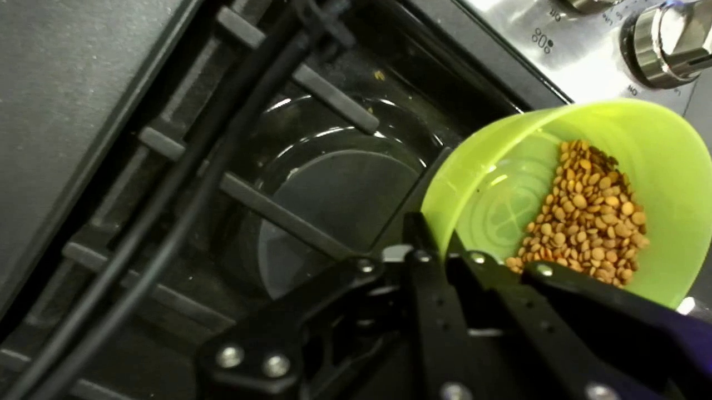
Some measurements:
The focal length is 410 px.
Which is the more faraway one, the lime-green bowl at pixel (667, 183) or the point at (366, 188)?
point at (366, 188)
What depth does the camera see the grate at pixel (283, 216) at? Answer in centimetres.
19.4
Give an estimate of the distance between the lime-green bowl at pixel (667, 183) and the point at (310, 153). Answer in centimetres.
17.0
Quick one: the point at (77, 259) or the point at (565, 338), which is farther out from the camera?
point at (77, 259)
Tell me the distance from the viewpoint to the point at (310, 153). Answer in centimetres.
22.9
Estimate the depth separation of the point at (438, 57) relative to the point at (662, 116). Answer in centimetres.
5.7
